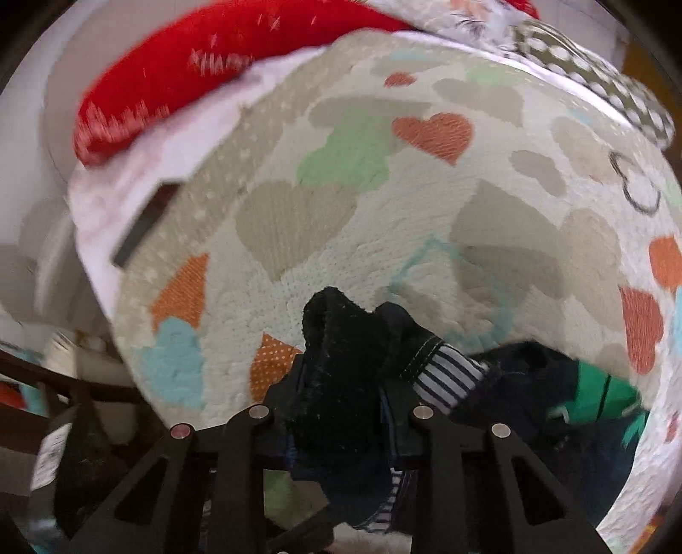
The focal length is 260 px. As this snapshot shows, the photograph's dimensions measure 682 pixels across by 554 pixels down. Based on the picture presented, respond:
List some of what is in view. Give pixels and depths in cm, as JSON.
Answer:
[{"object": "heart-print quilt", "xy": [298, 222], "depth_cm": 21.3}, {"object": "dark pants", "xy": [345, 366], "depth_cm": 9.2}]

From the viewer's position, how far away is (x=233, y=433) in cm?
6.5

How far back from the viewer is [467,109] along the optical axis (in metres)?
0.21

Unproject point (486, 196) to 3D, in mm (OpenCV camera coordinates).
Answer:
(123, -80, 179)

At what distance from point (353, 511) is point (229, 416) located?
0.390ft

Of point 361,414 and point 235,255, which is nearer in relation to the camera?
point 361,414

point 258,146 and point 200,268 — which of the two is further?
point 258,146

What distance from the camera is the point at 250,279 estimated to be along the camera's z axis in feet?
0.68

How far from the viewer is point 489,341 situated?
14.7 cm

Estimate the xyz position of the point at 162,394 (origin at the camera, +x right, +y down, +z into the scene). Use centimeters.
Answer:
(-16.3, 9.5, 19.2)

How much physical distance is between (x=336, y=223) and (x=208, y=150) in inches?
9.65

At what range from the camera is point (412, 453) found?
6.3 cm

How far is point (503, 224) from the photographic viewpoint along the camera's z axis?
0.17m

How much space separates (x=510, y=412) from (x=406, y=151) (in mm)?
226

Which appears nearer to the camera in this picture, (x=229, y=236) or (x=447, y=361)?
(x=447, y=361)

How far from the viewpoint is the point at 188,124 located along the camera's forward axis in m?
0.38

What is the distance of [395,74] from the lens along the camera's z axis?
25.9cm

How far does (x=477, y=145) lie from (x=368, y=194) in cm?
12.5
